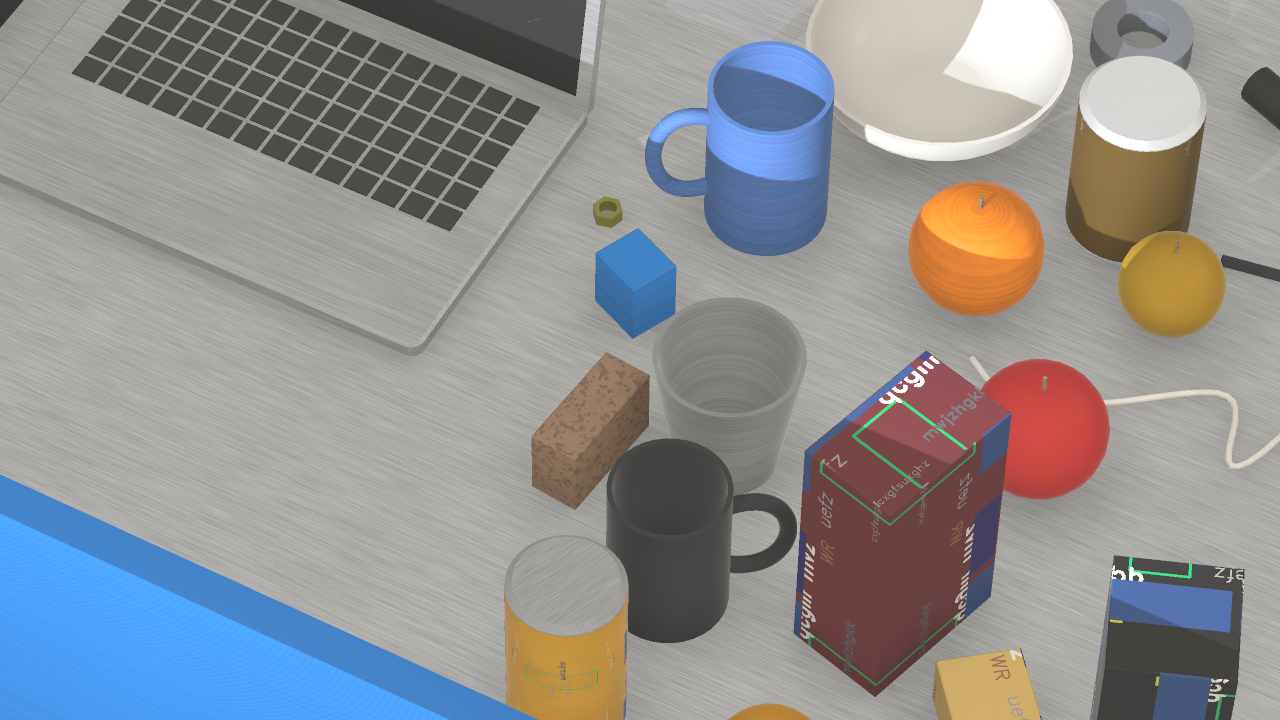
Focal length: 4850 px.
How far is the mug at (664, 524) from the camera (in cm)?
281.7
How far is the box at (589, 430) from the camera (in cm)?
276.7
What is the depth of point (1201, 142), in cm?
282.6
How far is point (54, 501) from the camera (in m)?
2.342
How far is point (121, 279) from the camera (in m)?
2.860
